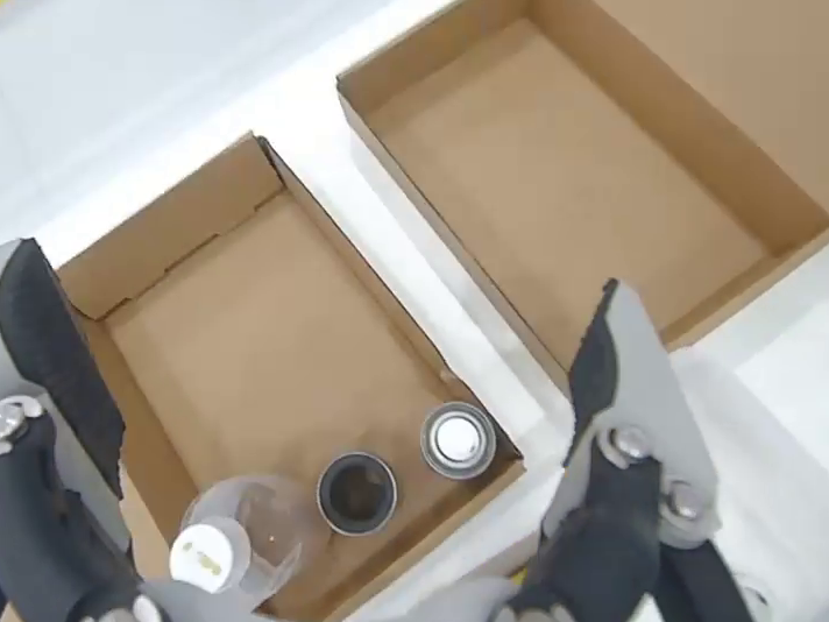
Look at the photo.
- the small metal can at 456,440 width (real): 4.4 cm
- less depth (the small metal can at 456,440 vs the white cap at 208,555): the white cap
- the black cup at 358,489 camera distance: 36.1 cm
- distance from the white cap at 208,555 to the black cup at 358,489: 13.8 cm
